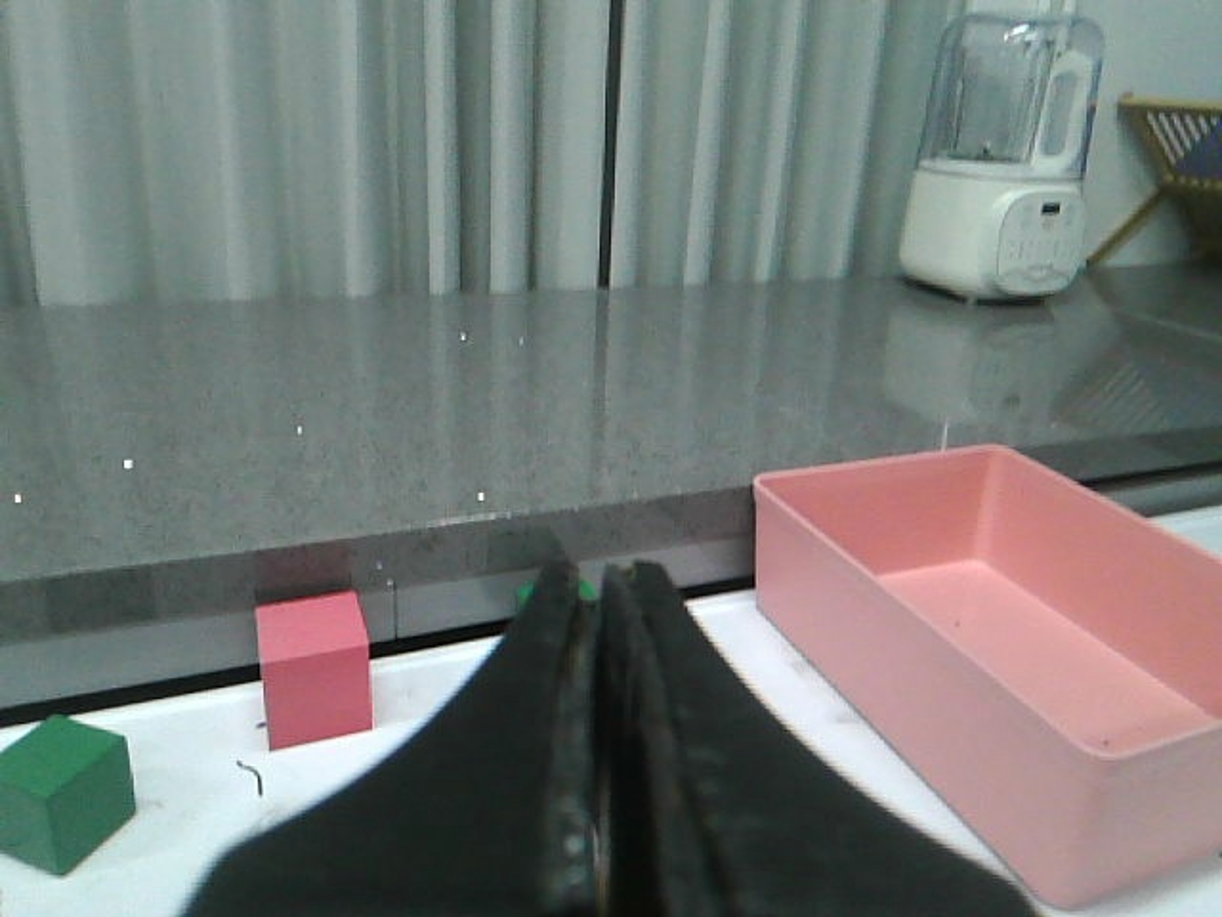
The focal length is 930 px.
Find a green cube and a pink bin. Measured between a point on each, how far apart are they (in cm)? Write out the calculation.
Green cube: pixel (65, 774), depth ≈ 44.9 cm
Pink bin: pixel (1024, 635), depth ≈ 68.7 cm
Gap in the image plane ≈ 56.0 cm
Depth gap = 68.7 − 44.9 = 23.8 cm
Straight-line distance = √(gap in the image plane² + depth gap²) = √(56.0² + 23.8²) = 60.8 cm
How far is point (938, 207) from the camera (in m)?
1.283
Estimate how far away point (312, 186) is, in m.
1.119
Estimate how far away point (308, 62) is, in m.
1.070
